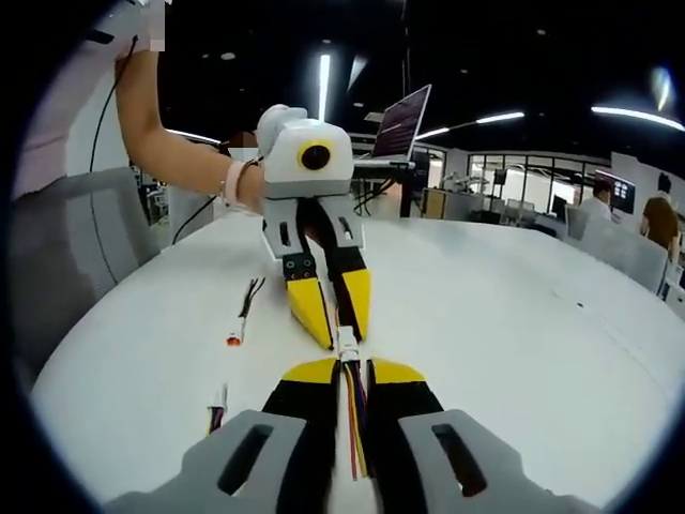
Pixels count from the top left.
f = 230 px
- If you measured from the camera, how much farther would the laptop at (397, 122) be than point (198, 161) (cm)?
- 38 cm
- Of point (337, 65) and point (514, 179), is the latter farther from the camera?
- yes
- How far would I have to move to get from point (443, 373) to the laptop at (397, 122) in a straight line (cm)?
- 71 cm
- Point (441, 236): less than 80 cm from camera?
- yes
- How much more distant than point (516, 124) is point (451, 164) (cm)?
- 199 cm
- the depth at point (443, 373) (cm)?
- 12 cm
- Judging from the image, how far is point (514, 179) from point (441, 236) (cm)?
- 546 cm
